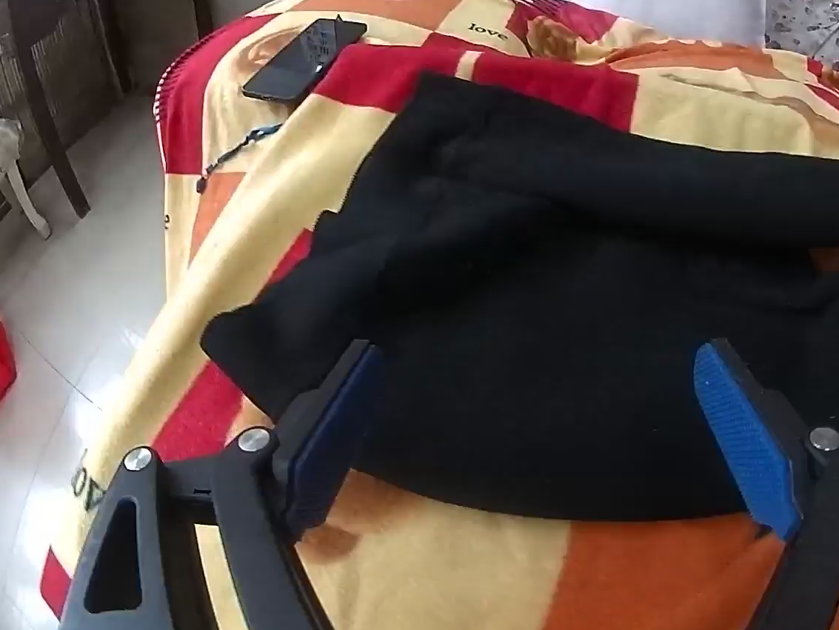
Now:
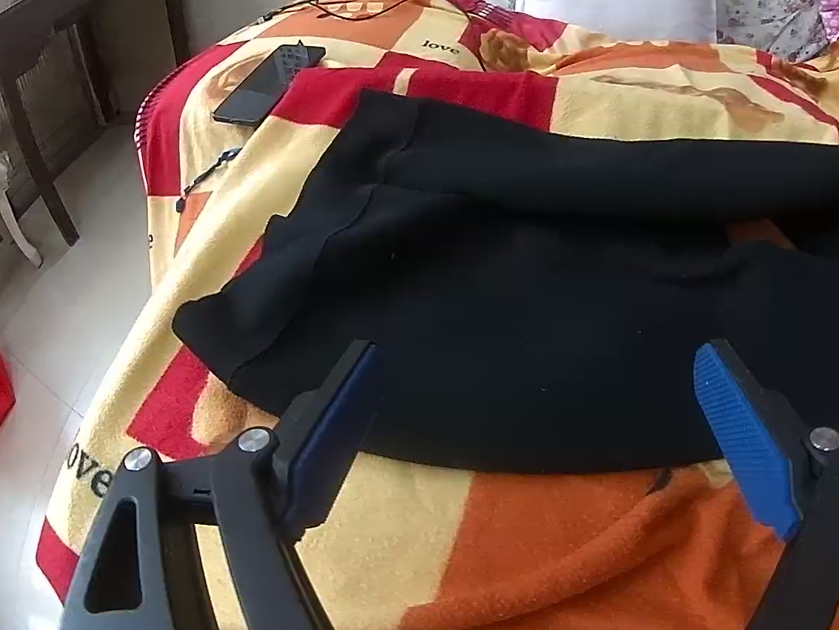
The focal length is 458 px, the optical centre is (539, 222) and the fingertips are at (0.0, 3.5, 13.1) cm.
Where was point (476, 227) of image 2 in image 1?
[560, 235]
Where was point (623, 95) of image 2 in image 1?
[708, 99]
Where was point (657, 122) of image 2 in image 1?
[743, 131]
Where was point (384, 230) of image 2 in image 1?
[456, 236]
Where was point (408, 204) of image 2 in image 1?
[481, 207]
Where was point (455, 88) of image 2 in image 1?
[525, 77]
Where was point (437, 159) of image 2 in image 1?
[512, 155]
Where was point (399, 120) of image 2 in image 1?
[464, 108]
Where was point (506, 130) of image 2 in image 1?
[585, 128]
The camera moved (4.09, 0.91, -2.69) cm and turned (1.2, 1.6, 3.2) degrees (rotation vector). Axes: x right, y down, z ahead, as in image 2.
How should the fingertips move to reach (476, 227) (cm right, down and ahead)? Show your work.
In image 1: (560, 235)
Lens distortion: small
Without the rotation = (560, 235) rotated by (-1.2, -1.6, -3.2) degrees = (548, 244)
Shift in x = 548 - 476 = 72 px
Pixels from centre = 548 - 539 = 9 px
Depth = (focal length * move right - pixels from centre * move ahead) / shift = (458 * 4.09 - 9 * (-2.69)) / 72 = (1873.22 - (-24.21)) / 72 = 1897.43 / 72 = 26.4 cm
Right of the camera = (x - centre x) * depth / focal length = (476 - 539) * 26.4 / 458 = -3.6 cm
Down from the camera = (y - centre y) * depth / focal length = (227 - 222) * 26.4 / 458 = 0.3 cm
From the fingertips = (right, down, depth) - fingertips = (-3.6, 0.3, 26.4) - (0.0, 3.5, 13.1) = (-3.6, -3.2, 13.3) cm
Between the fingers? no
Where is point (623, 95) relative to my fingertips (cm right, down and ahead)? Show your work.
In image 1: (708, 99)
Lens distortion: too large to triangulate
Estimated depth ~ 33.1 cm
Right of the camera ~ 6.3 cm
Down from the camera ~ -9.5 cm
From the fingertips = (right, down, depth) - fingertips = (6.3, -9.5, 33.1) - (0.0, 3.5, 13.1) = (6.3, -13.0, 20.0) cm
Between the fingers? no
